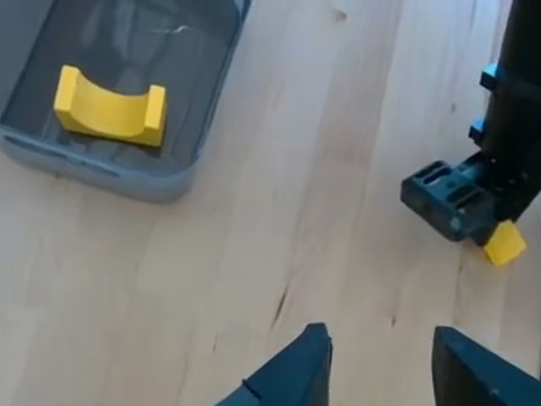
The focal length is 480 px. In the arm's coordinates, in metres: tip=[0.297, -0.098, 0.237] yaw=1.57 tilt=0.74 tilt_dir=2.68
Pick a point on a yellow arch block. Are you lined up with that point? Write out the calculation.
Yellow arch block: pixel (103, 114)
Where the gripper would land, going straight down: (222, 392)
Gap right in the image ≈ -0.095 m
Gap up in the image ≈ 0.178 m
Image right, in the arm's axes = (cos(yaw), sin(yaw)) = (cos(1.57), sin(1.57)) = (0.001, 1.000)
Image up, in the arm's axes = (-sin(yaw), cos(yaw)) = (-1.000, 0.001)
Move = gap right × image right + gap up × image up = -0.095 × (0.001, 1.000) + 0.178 × (-1.000, 0.001) = (-0.178, -0.095) m
New position = tip + move = (0.297, -0.098) + (-0.178, -0.095) = (0.119, -0.193) m
Distance to move = √((-0.178)² + (-0.095)²) = 0.202 m
Lined up (within 0.02 m)? 0.202 ≥ 0.02, so no
